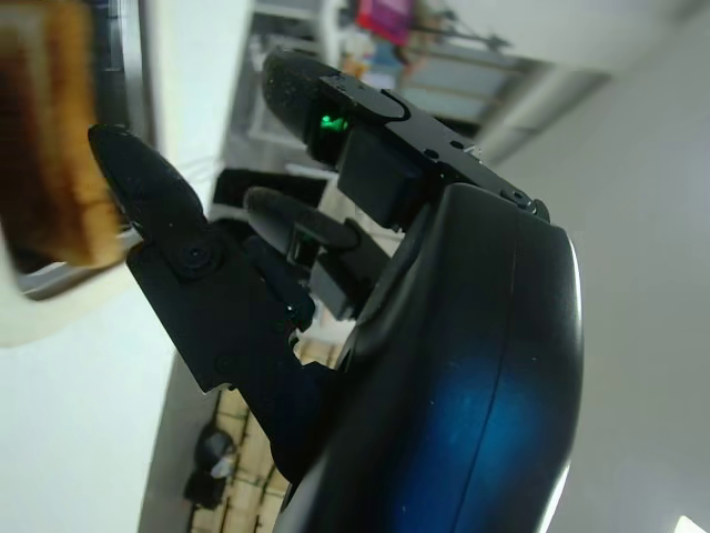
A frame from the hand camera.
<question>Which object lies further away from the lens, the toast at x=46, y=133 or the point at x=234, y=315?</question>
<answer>The toast at x=46, y=133</answer>
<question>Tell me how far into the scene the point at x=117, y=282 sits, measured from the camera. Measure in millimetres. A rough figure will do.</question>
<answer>Roughly 158 millimeters</answer>
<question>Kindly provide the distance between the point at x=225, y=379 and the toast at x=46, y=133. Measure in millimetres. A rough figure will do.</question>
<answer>Roughly 126 millimeters</answer>
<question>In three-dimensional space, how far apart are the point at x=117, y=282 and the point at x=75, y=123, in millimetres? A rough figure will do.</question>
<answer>Roughly 70 millimeters</answer>
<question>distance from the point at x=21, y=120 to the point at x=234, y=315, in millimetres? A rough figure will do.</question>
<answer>Roughly 123 millimeters</answer>
